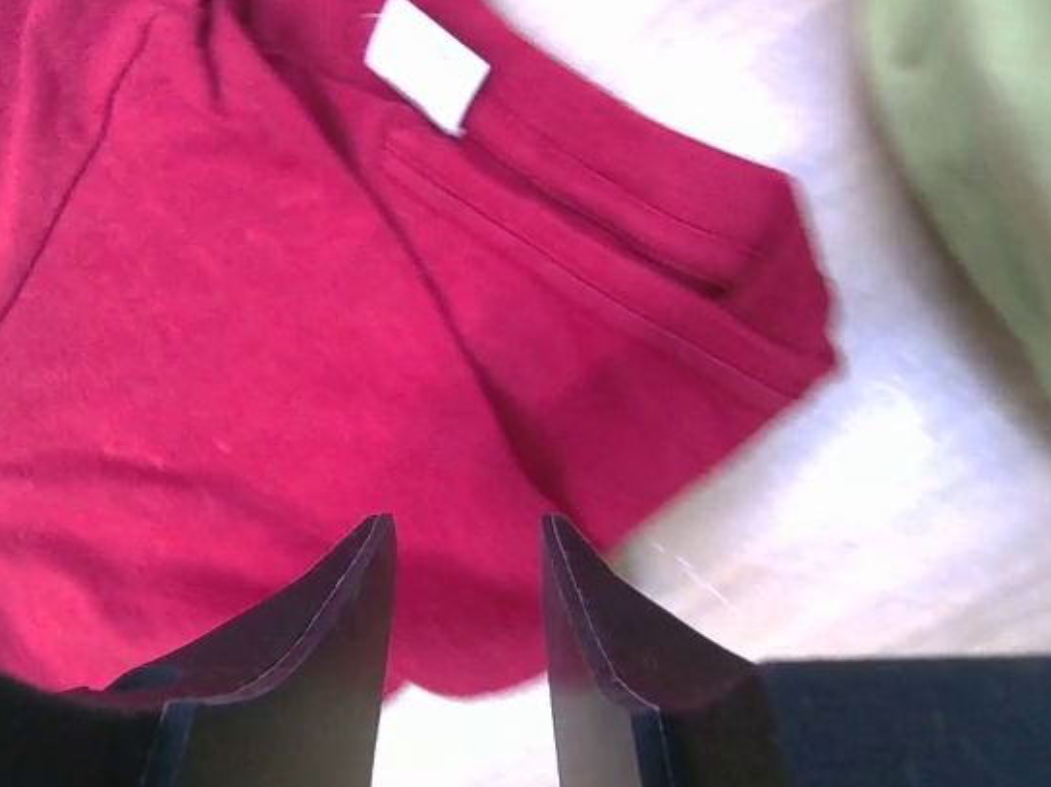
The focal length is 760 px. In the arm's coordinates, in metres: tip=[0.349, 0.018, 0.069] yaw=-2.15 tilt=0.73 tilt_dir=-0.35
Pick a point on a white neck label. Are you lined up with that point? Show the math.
White neck label: pixel (415, 54)
Going straight down, the gripper lands at: (506, 480)
Gap right in the picture ≈ -0.021 m
Gap up in the picture ≈ 0.103 m
Picture right, in the arm's axes = (cos(yaw), sin(yaw)) = (cos(-2.15), sin(-2.15)) = (-0.547, -0.837)
Picture up, in the arm's axes = (-sin(yaw), cos(yaw)) = (0.837, -0.547)
Move = gap right × picture right + gap up × picture up = -0.021 × (-0.547, -0.837) + 0.103 × (0.837, -0.547) = (0.098, -0.039) m
Goal = tip + move = (0.349, 0.018) + (0.098, -0.039) = (0.447, -0.021) m
Length of the move = √(0.098² + (-0.039)²) = 0.105 m
Lined up (within 0.02 m)? 0.105 ≥ 0.02, so no
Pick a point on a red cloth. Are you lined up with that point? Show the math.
Red cloth: pixel (209, 313)
Going straight down, the gripper lands at: (506, 480)
Gap right in the picture ≈ -0.079 m
Gap up in the picture ≈ 0.043 m
Picture right, in the arm's axes = (cos(yaw), sin(yaw)) = (cos(-2.15), sin(-2.15)) = (-0.547, -0.837)
Picture up, in the arm's axes = (-sin(yaw), cos(yaw)) = (0.837, -0.547)
Move = gap right × picture right + gap up × picture up = -0.079 × (-0.547, -0.837) + 0.043 × (0.837, -0.547) = (0.079, 0.043) m
Goal = tip + move = (0.349, 0.018) + (0.079, 0.043) = (0.428, 0.061) m
Length of the move = √(0.079² + 0.043²) = 0.090 m
Lined up (within 0.02 m)? 0.090 ≥ 0.02, so no
